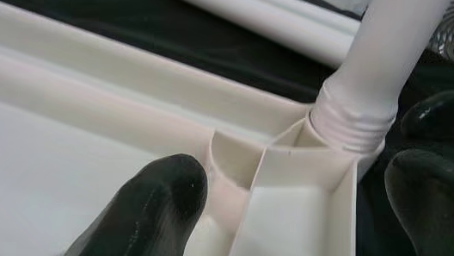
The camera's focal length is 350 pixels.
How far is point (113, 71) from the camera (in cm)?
23.0
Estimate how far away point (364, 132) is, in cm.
20.1
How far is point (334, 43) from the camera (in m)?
0.293
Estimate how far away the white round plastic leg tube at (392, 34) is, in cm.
18.0
